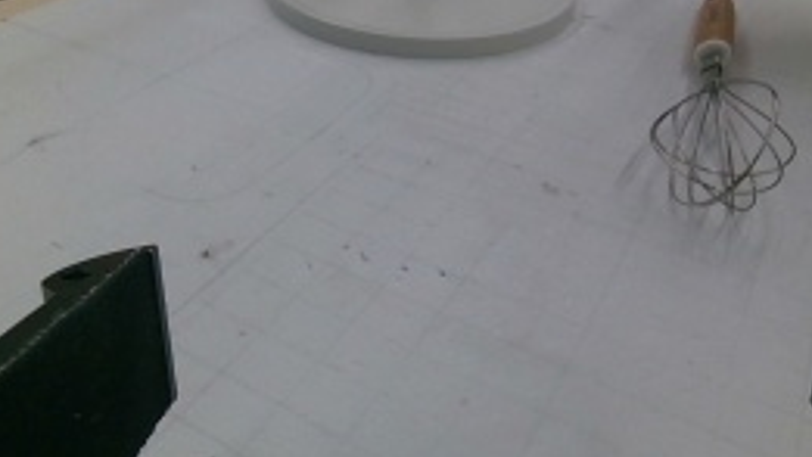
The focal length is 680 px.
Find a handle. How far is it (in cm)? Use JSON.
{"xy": [717, 17], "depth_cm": 41.7}
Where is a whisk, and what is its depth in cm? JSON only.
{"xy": [726, 147], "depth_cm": 34.2}
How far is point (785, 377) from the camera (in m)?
0.229
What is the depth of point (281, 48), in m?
0.397
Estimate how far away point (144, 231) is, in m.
0.266
